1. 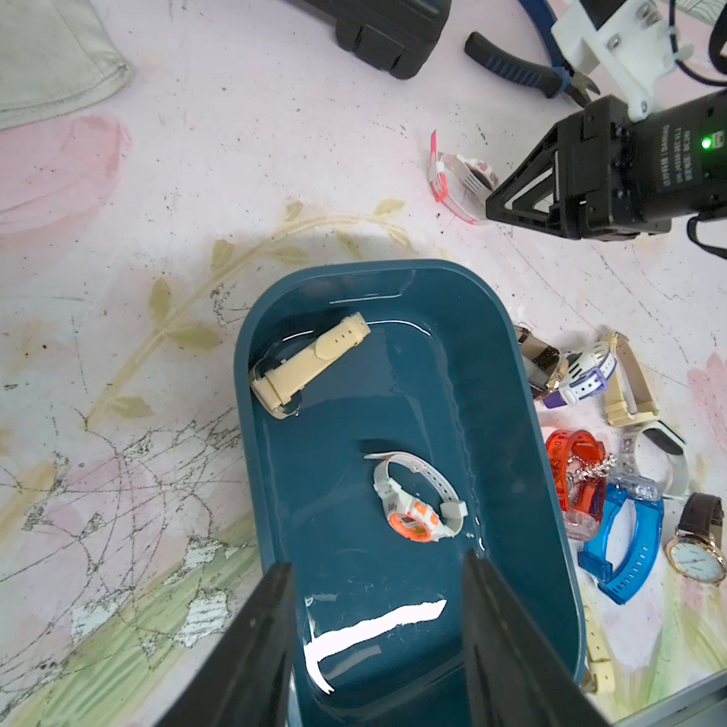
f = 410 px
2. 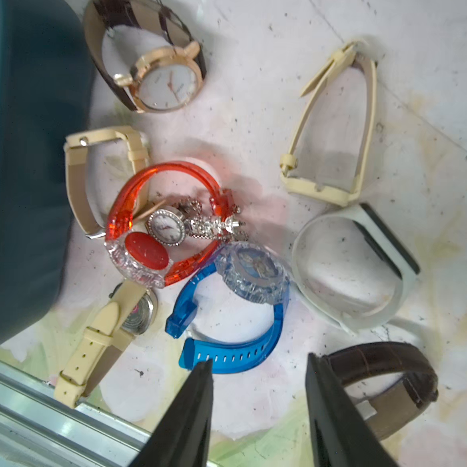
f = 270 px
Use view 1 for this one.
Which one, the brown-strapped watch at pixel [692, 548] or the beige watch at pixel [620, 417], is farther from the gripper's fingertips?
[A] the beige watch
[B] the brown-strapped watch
B
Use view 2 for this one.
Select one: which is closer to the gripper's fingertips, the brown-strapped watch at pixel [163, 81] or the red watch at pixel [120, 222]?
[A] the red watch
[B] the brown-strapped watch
A
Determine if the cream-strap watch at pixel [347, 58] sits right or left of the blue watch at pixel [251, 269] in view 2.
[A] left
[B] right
B
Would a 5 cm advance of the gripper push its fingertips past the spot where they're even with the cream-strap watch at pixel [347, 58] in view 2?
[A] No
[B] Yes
A
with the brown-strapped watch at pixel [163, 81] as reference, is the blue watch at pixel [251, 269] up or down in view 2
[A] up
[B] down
B
